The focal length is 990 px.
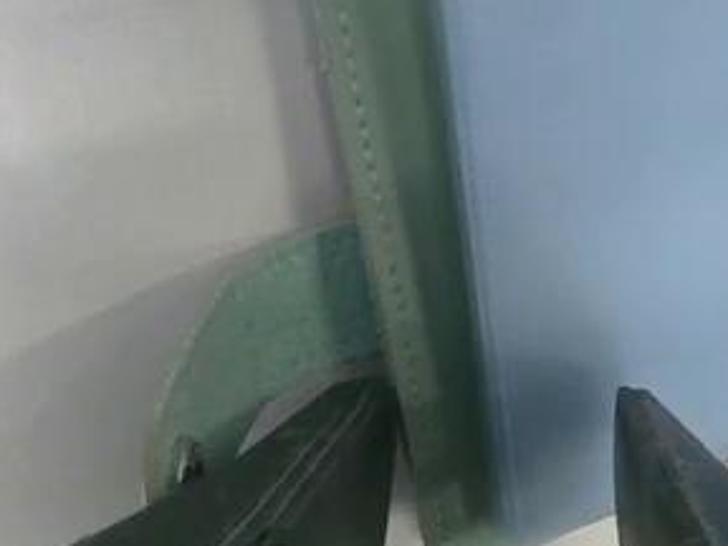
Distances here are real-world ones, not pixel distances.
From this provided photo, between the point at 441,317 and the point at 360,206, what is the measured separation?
0.021 m

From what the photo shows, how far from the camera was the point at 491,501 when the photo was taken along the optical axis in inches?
6.40

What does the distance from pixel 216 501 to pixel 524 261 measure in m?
0.064

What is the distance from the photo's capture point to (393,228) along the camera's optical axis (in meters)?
0.138

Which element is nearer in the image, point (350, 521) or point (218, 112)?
point (350, 521)

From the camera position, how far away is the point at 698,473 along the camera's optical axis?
9.8 cm

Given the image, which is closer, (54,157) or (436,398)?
(54,157)

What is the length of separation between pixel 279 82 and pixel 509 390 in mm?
58

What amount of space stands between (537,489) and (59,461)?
0.073 meters

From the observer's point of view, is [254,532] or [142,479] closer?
[254,532]

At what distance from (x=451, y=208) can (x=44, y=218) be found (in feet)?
0.173

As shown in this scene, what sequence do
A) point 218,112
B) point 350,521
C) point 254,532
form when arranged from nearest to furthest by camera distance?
1. point 254,532
2. point 350,521
3. point 218,112

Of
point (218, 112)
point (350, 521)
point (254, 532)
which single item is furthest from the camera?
point (218, 112)

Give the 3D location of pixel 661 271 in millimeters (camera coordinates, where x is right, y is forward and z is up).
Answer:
(47, 152, 0)

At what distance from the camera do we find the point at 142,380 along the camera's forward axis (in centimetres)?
14.3

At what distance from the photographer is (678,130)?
14.4 centimetres

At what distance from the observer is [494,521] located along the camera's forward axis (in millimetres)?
165

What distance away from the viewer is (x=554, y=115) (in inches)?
5.38

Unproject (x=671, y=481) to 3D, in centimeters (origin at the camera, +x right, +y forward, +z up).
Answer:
(3.2, 9.9, -2.2)

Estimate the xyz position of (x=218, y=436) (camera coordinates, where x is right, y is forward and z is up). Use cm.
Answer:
(-2.0, 14.1, -2.2)

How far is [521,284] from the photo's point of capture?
0.145m

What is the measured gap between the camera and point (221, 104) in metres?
0.131

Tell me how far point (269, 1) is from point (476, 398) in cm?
6.6
